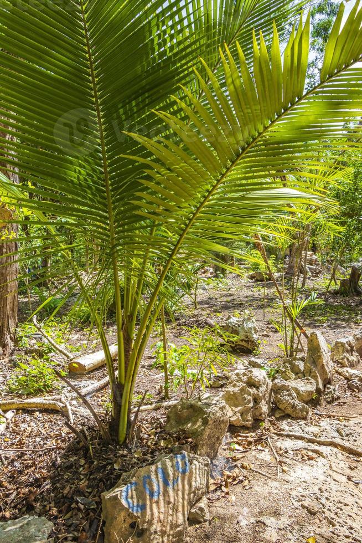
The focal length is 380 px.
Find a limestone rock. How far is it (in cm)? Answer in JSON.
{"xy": [200, 421], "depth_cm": 206.5}
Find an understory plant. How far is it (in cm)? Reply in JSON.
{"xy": [32, 377], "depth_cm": 297.0}
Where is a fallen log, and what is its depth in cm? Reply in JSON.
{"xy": [91, 360], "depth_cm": 341.3}
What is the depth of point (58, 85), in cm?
133.1
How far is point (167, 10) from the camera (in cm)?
138.9
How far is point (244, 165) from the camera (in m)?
1.277
